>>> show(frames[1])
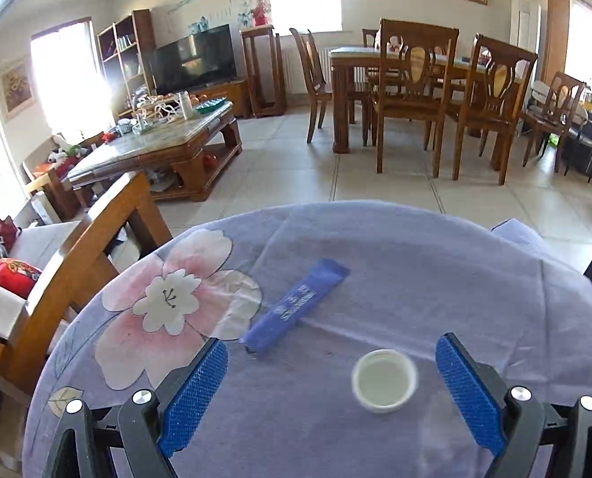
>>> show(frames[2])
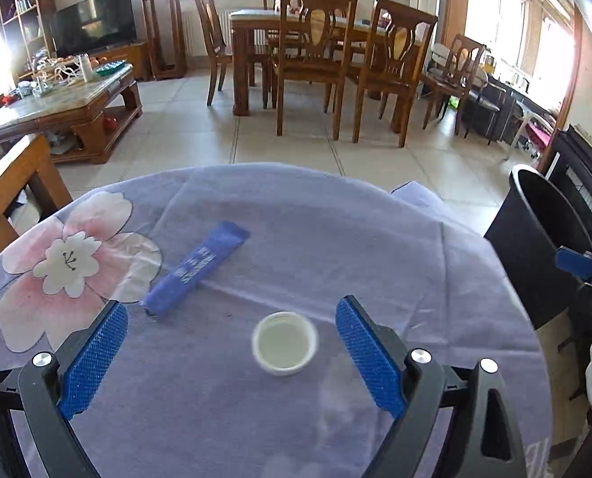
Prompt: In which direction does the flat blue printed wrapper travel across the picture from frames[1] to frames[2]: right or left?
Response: left

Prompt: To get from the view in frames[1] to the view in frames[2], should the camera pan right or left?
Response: right

